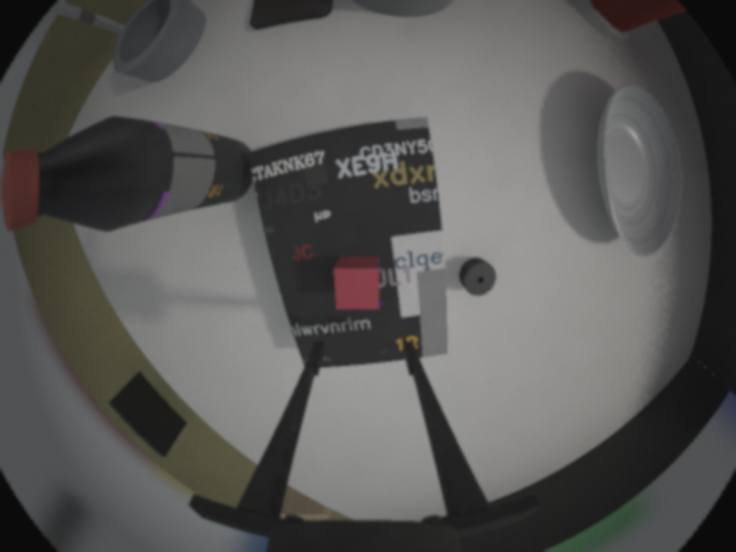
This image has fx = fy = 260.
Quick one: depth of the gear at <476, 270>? The camera is 198 millimetres from the gear at <476, 270>.
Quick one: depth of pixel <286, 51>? The camera is 153 millimetres from pixel <286, 51>.
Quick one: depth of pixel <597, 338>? The camera is 240 millimetres from pixel <597, 338>.
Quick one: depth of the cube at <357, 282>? The camera is 158 millimetres from the cube at <357, 282>.
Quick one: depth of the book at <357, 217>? The camera is 171 millimetres from the book at <357, 217>.
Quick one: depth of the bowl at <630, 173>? The camera is 164 millimetres from the bowl at <630, 173>.
